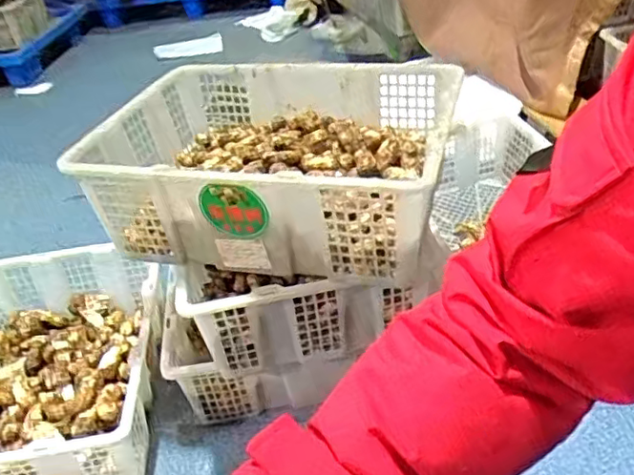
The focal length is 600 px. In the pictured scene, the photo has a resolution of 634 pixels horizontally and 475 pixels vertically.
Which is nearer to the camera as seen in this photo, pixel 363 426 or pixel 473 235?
pixel 363 426

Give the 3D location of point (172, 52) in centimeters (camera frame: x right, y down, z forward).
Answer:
(-56.1, -71.7, 233.6)

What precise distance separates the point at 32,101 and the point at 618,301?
249.6 cm

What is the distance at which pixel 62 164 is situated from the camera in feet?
2.449

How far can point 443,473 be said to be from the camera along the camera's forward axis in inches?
14.30

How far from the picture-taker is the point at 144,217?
2.538 ft

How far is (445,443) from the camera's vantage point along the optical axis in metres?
0.359

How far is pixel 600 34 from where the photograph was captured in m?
1.331

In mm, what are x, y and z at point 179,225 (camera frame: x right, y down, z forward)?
(-176, -15, 768)

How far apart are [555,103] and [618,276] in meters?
1.141

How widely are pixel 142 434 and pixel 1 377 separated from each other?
0.973ft

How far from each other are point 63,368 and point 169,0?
1840 mm

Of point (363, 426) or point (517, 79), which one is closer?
point (363, 426)

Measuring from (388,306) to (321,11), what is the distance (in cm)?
170.6

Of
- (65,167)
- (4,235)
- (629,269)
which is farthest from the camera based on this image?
(4,235)

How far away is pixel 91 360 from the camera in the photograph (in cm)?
103.9

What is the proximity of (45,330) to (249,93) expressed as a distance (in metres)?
0.585

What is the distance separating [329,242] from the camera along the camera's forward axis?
2.313 ft

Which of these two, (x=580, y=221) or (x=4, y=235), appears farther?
(x=4, y=235)

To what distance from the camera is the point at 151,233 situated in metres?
0.788

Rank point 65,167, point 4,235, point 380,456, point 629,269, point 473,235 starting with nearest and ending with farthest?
point 629,269 < point 380,456 < point 65,167 < point 473,235 < point 4,235

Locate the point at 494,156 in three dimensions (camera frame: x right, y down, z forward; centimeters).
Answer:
(40.6, -18.5, 137.9)

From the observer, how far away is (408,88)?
877 mm
